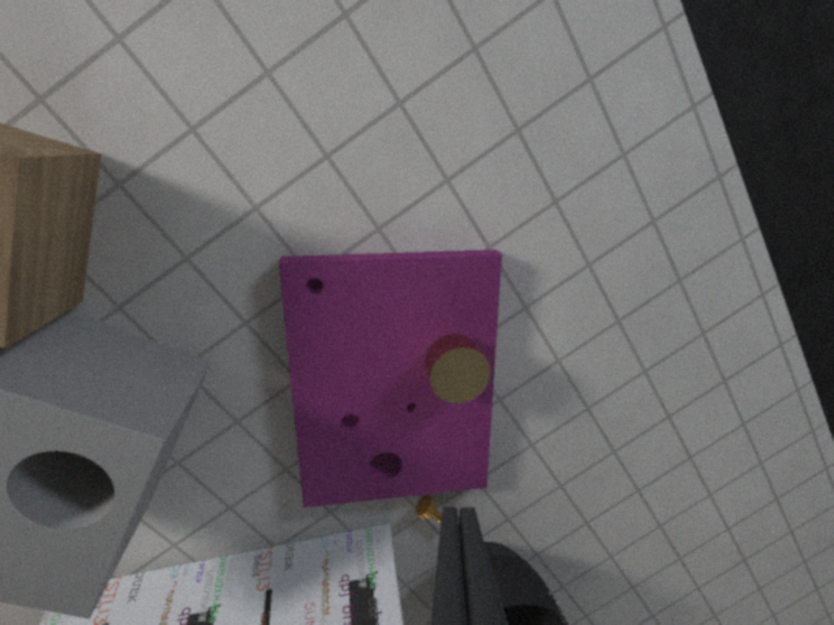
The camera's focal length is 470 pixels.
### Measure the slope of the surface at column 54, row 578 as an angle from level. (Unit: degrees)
0

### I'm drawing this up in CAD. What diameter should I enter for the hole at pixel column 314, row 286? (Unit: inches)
0.3

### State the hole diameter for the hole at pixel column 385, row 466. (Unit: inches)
0.7

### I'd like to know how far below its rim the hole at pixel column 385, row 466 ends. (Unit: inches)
0.3

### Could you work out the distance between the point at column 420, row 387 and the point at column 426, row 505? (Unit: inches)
2.9

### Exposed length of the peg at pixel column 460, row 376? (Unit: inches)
0.6

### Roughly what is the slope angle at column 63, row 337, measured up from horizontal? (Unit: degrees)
90

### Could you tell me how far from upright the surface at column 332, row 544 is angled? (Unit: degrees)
13

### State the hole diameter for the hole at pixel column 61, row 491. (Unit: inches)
1.3

